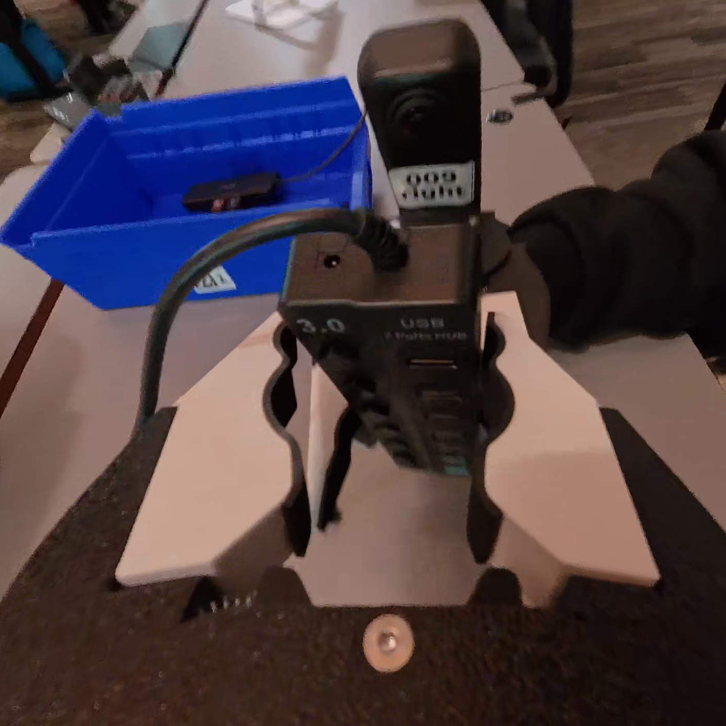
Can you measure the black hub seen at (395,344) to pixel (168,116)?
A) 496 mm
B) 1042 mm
A)
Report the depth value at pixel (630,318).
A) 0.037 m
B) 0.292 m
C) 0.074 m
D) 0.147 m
B)
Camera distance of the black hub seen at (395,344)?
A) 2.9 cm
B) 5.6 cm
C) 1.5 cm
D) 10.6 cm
D)
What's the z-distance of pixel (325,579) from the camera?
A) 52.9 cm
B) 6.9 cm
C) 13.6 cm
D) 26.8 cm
D)
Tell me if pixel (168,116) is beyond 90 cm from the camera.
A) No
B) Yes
A)
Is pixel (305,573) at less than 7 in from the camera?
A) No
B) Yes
A)
